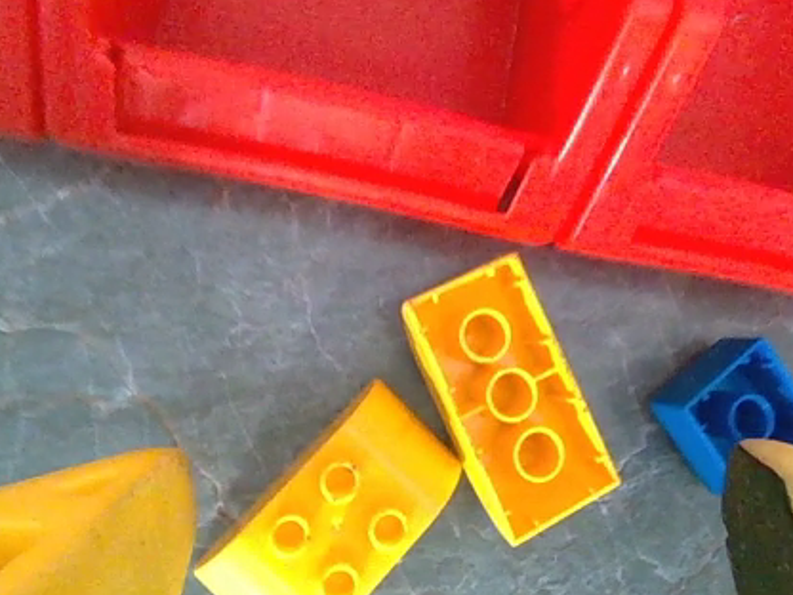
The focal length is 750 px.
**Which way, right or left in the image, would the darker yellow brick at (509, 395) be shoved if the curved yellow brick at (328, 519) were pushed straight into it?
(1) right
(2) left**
1

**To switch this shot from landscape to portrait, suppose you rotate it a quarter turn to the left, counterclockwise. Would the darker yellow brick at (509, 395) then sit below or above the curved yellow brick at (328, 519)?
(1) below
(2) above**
2

